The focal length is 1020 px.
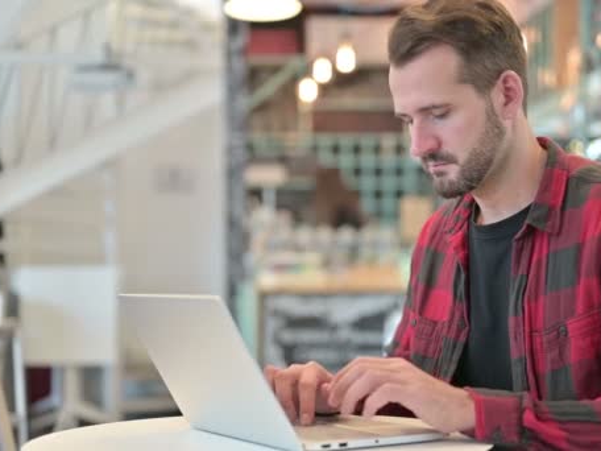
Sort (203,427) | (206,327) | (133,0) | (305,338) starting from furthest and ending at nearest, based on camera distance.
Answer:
(133,0), (305,338), (203,427), (206,327)

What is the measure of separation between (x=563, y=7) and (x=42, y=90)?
14.0ft

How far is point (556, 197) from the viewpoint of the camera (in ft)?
5.07

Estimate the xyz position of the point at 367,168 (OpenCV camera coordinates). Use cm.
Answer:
(72, -62, 1101)

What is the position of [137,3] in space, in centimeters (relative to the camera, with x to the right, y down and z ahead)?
(-131, -179, 823)

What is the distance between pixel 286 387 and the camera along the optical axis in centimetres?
158

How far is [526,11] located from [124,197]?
160 inches

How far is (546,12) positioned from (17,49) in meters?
4.48

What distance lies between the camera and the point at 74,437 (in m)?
1.49

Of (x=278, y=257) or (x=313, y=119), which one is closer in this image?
(x=278, y=257)

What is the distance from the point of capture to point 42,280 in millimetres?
6572

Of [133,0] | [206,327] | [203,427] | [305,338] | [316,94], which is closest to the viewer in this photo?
[206,327]

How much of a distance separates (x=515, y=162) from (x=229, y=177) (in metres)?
5.53

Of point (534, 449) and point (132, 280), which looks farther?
point (132, 280)

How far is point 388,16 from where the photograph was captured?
931 cm

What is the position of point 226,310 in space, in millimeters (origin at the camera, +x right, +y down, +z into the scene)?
(-90, 103, 1233)

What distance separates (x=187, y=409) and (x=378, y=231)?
8.43 metres

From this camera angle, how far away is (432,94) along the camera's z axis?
1.48 metres

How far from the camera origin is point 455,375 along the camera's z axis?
1687mm

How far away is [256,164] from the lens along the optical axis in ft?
33.4

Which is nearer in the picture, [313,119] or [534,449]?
[534,449]

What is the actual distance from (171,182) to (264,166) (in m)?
0.85

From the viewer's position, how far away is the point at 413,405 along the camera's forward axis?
130 cm
